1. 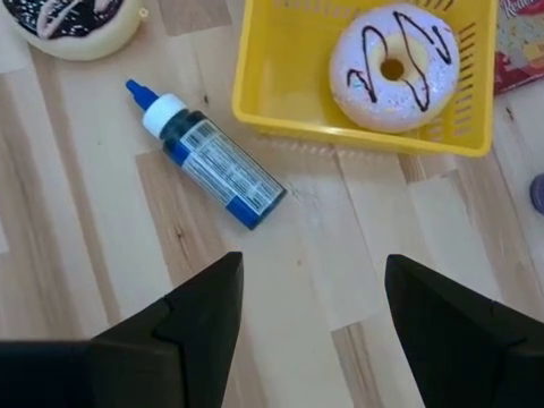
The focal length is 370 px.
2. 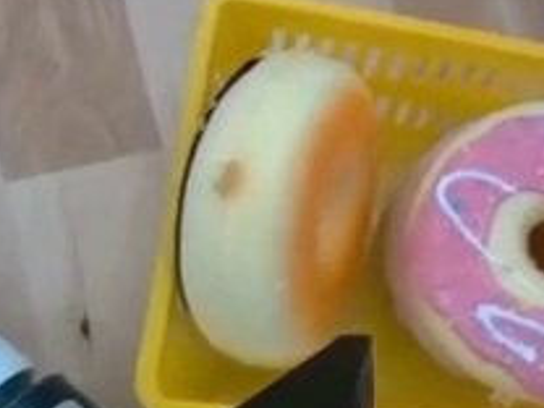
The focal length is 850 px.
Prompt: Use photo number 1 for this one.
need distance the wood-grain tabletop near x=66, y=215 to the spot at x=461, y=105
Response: That's roughly 26.3 cm.

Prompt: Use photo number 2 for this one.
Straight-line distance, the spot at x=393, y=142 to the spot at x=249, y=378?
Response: Roughly 9.7 cm.

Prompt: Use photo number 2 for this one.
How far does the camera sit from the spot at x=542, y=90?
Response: The camera is 24.6 cm from the spot at x=542, y=90.

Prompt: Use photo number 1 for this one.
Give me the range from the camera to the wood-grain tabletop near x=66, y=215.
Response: That's 23.7 cm.

